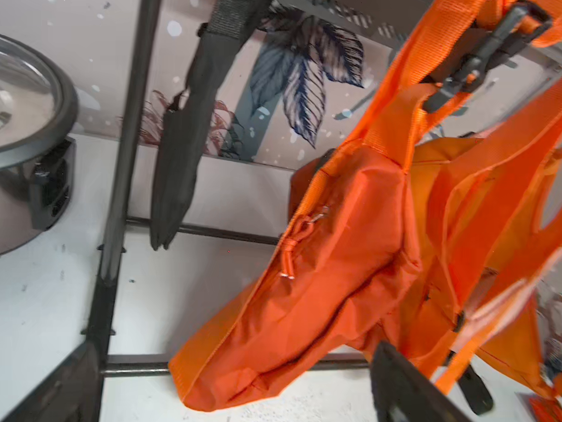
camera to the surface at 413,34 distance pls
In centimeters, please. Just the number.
22.6

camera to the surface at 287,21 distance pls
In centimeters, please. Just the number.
51.4

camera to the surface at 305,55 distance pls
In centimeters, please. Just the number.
57.2

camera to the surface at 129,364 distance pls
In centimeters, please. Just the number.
33.5

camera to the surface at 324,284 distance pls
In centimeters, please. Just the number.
31.4

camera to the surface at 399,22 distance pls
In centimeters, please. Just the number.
39.0

